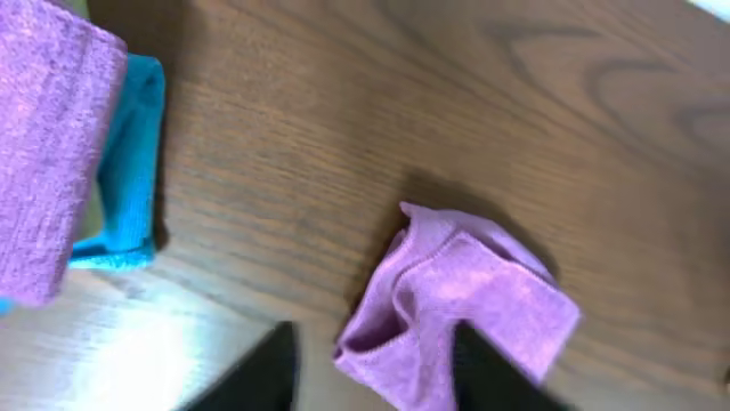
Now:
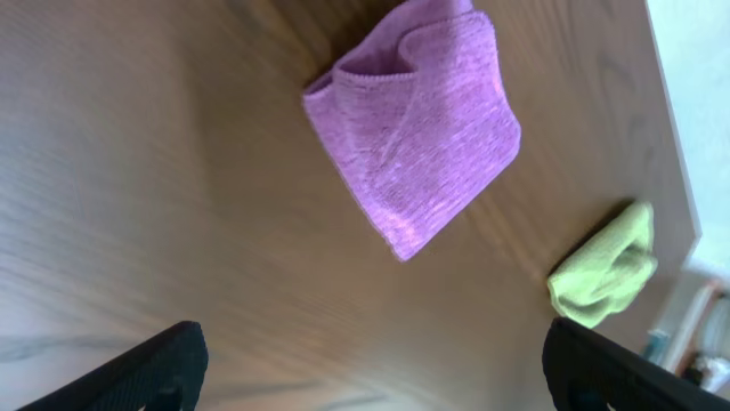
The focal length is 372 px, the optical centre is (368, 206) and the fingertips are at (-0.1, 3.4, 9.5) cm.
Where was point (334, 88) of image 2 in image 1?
[347, 361]
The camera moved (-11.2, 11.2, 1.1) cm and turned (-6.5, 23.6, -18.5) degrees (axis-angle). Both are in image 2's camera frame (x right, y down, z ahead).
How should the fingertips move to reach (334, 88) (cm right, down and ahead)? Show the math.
Match in image 1: (347, 361)
Lens distortion: small
Without the rotation = (347, 361) rotated by (6.5, -23.6, 18.5) degrees = (137, 290)
Parallax in y = 290 - 88 = 202 px
Pixels from centre = 290 - 206 = 84 px
Depth = (focal length * move down - pixels from centre * move ahead) / parallax = (372 * 11.2 - 84 * 1.1) / 202 = (4166.4 - 92.4) / 202 = 4074 / 202 = 20.2 cm
Right of the camera = (x - centre x) * depth / focal length = (334 - 368) * 20.2 / 372 = -1.8 cm
Down from the camera = (y - centre y) * depth / focal length = (88 - 206) * 20.2 / 372 = -6.4 cm
Offset = (right, down, depth) - fingertips = (-1.8, -6.4, 20.2) - (-0.1, 3.4, 9.5) = (-1.7, -9.8, 10.7) cm
Is that point where the fingertips would close? no
